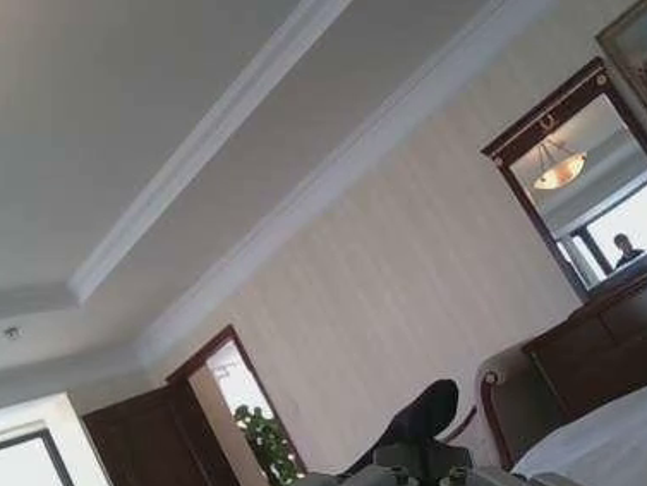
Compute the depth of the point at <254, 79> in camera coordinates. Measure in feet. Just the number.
10.8
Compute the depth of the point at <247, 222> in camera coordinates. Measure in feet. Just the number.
14.9
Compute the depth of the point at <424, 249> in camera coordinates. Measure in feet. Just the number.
13.0
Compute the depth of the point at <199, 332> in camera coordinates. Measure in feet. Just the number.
17.2
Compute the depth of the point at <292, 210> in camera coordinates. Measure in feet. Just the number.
14.7
